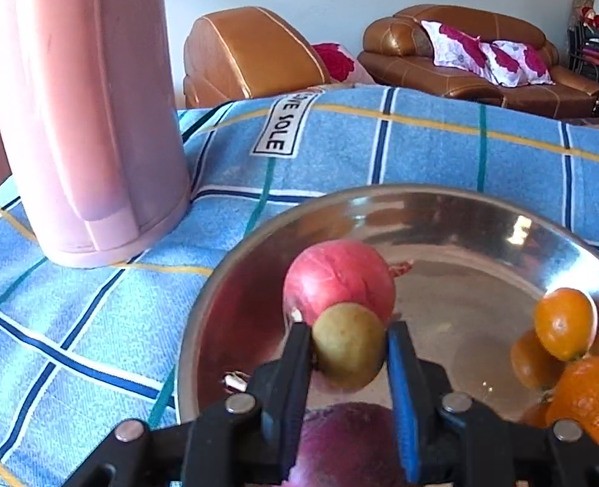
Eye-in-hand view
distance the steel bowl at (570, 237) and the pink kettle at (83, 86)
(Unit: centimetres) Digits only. 27
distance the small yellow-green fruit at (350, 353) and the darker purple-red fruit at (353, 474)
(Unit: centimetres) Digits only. 4
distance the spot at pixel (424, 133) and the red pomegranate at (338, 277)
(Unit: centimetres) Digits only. 17
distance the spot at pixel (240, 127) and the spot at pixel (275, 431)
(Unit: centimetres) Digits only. 28
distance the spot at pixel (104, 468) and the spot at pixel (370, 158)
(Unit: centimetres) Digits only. 25
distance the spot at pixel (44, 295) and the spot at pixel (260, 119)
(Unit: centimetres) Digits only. 22
